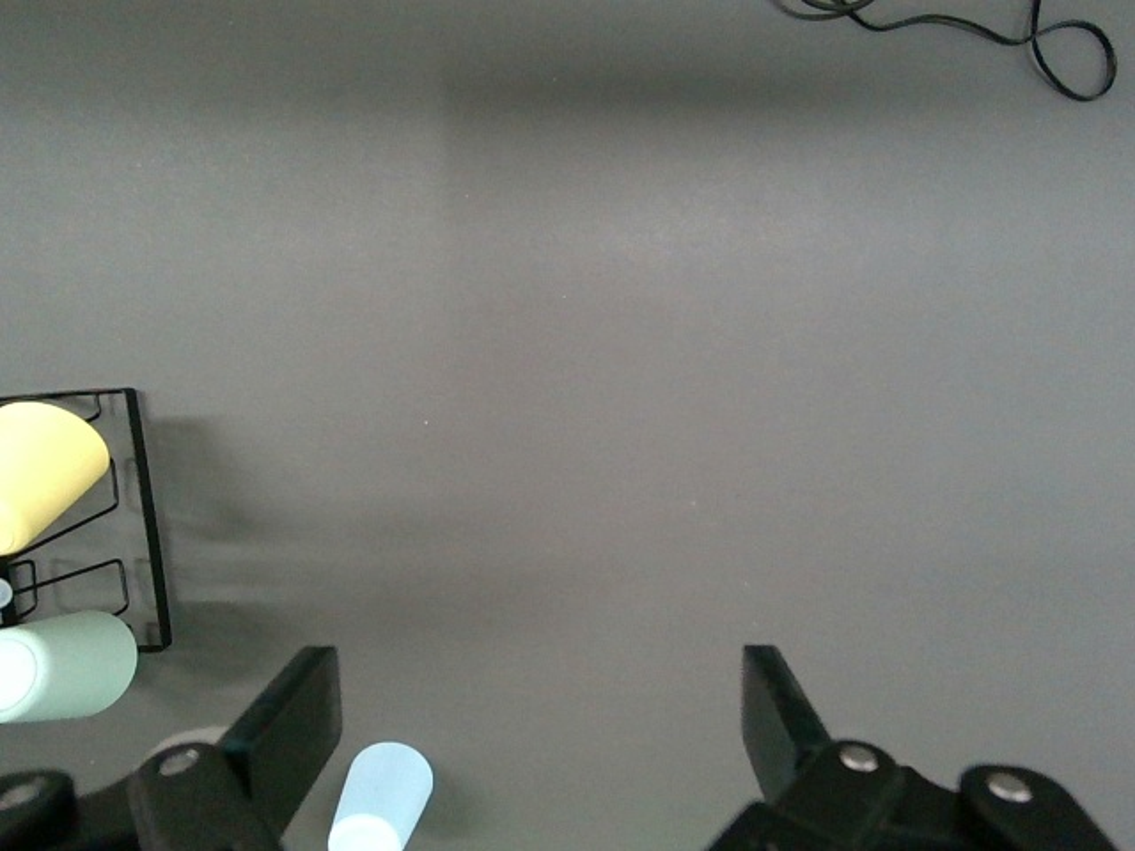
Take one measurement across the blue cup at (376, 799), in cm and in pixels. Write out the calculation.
Real span: about 7.0 cm
Endpoints: (342, 788), (421, 815)
Span in pixels = sqrt((421 - 342)^2 + (815 - 788)^2) = 83 px
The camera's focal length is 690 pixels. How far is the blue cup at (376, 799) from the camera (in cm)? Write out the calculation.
Distance = focal length * real span / span in pixels = 690 * 7.0 / 83 = 58.2 cm
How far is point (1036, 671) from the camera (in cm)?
60.8
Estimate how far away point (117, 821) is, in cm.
10.1
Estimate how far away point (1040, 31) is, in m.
0.521
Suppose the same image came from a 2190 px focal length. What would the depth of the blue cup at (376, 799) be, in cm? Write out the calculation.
Distance = focal length * real span / span in pixels = 2190 * 7.0 / 83 = 184.7 cm
